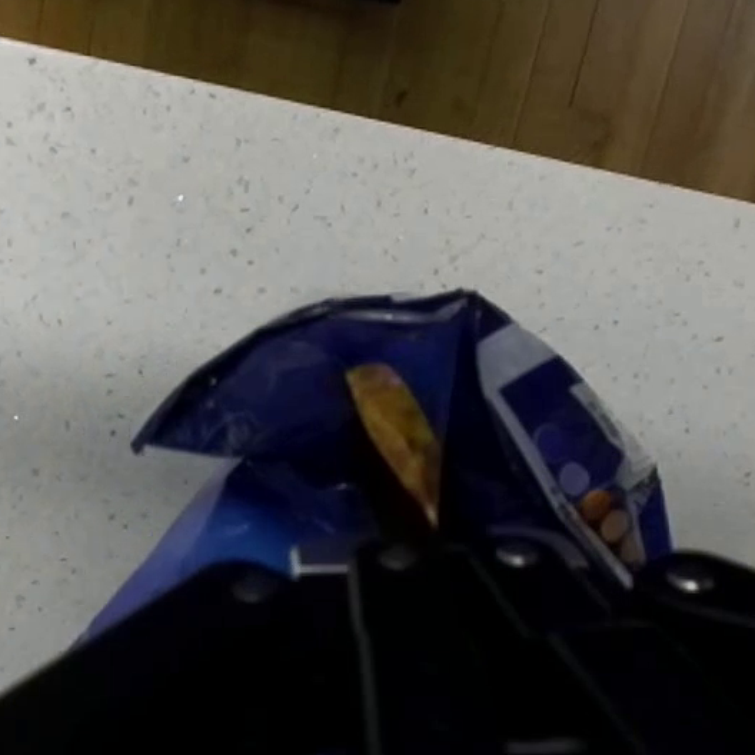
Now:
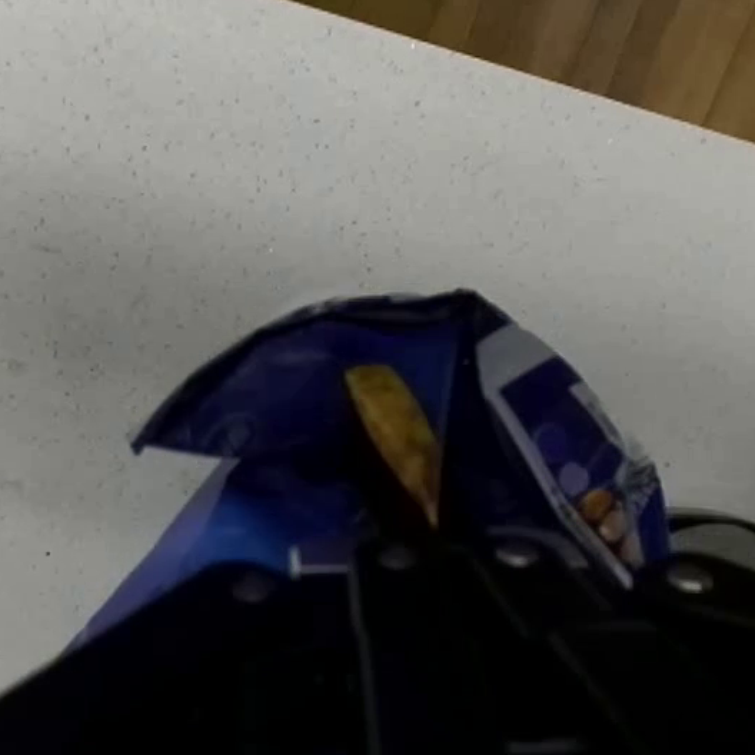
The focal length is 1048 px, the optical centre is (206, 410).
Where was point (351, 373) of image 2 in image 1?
moved
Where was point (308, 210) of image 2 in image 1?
[693, 465]
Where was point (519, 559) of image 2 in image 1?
on the gripper
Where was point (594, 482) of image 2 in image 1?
on the gripper
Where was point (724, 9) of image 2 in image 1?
out of view
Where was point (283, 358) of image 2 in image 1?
moved
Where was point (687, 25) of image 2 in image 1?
out of view
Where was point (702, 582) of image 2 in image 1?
on the gripper
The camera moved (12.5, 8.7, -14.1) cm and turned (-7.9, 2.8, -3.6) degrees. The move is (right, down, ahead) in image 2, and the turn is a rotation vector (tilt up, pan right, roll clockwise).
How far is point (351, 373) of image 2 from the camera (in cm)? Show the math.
Match in image 1: it moved, so can't triangulate
Depth ≈ 16.4 cm
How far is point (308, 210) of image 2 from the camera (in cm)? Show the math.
Match in image 1: (693, 465)
Lens distortion: small
Corrected for the turn = (693, 465) rotated by (7.9, -2.8, 3.6) degrees = (632, 349)
Parallax in x = 632 - 308 = 324 px
Pixels from centre = 632 - 206 = 426 px
Depth = (focal length · move right - pixels from centre · move ahead) / parallax = (1048 · 12.5 - 426 · (-14.1)) / 324 = (13100 - (-6006.6)) / 324 = 19106.6 / 324 = 59.0 cm
